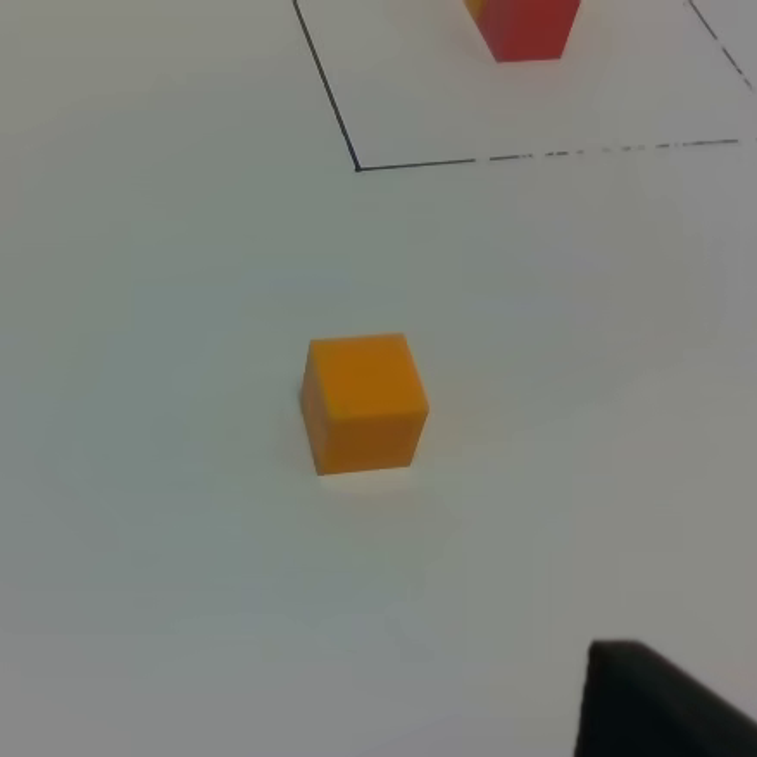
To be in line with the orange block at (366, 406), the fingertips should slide 4.2 cm right.
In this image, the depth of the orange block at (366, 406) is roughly 39.3 cm.
